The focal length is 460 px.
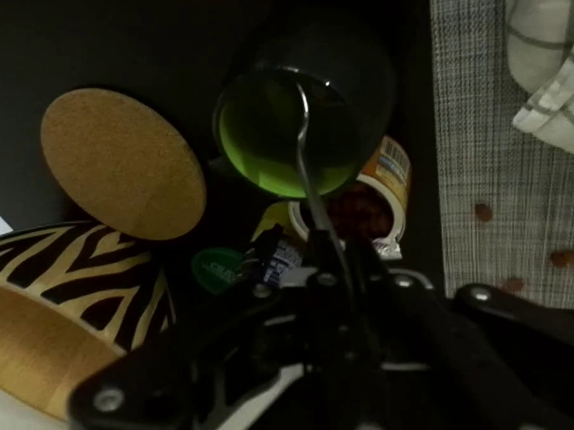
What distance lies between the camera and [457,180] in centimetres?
38.6

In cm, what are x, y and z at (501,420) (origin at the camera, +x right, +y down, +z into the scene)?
(3.3, 3.2, 7.5)

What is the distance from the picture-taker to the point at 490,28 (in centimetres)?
30.5

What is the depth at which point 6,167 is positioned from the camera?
53.9 cm

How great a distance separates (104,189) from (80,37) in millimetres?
169

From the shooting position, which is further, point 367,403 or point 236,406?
point 236,406

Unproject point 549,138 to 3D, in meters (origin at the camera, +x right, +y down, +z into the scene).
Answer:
(0.161, -0.047, 0.299)

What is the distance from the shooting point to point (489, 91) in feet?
1.088

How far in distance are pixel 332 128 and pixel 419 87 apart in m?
0.120

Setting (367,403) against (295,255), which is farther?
(295,255)

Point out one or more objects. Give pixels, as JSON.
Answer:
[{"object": "spoon", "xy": [305, 175]}]

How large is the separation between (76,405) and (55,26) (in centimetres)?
40.5

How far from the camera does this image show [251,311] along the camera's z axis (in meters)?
0.112

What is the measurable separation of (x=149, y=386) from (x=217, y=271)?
0.461 metres

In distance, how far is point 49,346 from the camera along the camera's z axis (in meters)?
0.601

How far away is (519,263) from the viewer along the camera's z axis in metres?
0.425

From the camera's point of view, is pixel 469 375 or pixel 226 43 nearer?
pixel 469 375

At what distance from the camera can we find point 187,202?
478mm
